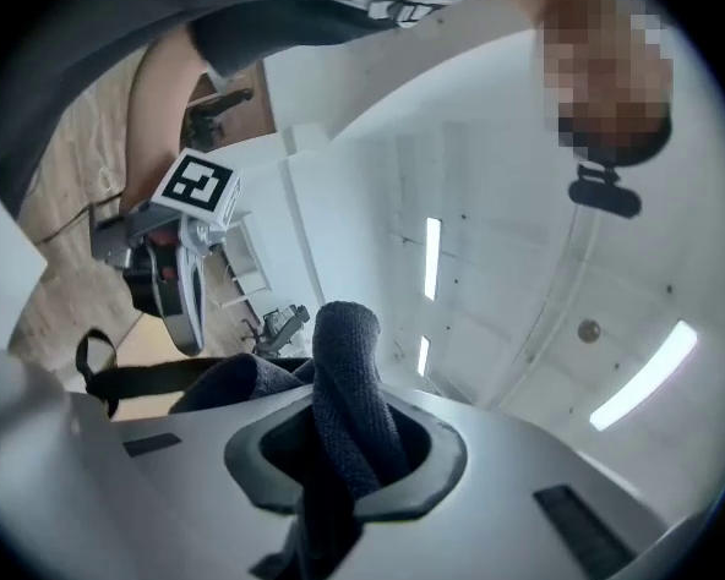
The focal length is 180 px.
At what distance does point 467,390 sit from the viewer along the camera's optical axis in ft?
11.335

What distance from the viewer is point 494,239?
2168 mm

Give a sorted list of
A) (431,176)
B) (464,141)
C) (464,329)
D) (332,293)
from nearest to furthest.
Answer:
(464,141)
(431,176)
(464,329)
(332,293)

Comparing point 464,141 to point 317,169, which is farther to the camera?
point 317,169

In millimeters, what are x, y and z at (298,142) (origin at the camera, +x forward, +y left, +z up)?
(2239, 923, 2209)

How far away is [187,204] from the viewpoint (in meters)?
0.110

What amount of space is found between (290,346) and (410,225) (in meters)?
3.312

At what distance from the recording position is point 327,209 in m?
3.017

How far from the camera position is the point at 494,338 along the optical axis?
2625mm

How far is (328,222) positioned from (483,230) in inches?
95.89

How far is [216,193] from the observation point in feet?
0.410

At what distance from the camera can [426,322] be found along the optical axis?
395.5cm

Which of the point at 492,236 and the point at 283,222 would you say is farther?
the point at 283,222

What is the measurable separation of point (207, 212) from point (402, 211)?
12.004ft

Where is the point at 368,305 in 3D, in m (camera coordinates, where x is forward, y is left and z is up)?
(4.276, -0.129, -0.355)

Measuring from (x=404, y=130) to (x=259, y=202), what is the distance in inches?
98.35

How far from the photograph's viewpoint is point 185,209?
0.357 ft

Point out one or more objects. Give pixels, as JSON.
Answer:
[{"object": "cloth", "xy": [348, 350]}]
